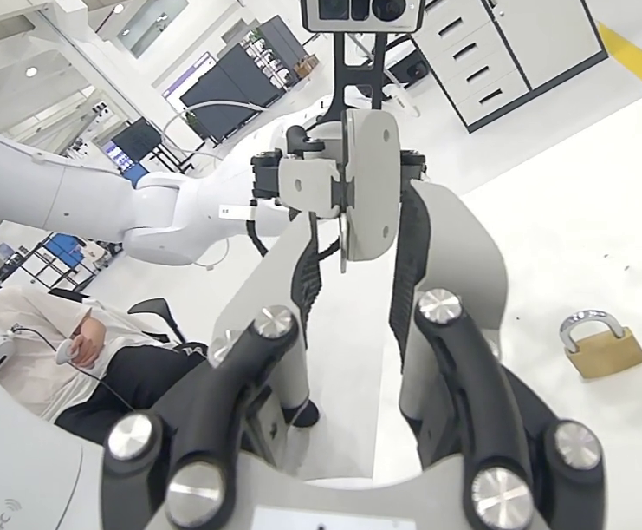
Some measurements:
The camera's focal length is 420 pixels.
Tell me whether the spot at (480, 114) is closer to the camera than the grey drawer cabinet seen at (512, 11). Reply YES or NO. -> NO
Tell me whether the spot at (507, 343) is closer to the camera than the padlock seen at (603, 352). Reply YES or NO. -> NO
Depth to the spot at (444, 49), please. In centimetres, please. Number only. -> 198.1
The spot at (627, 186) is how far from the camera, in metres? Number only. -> 0.375
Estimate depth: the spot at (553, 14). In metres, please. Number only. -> 1.783
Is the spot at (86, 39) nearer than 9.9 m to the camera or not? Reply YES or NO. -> YES
